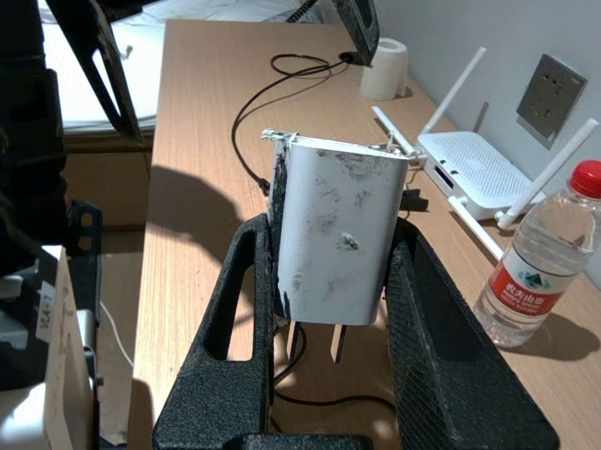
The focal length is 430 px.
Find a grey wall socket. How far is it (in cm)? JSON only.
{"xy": [551, 97], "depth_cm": 64.4}
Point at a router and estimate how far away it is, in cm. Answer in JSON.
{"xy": [470, 168], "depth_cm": 67.7}
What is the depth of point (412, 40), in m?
1.044
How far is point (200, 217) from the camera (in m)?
0.588
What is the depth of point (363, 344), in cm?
44.7
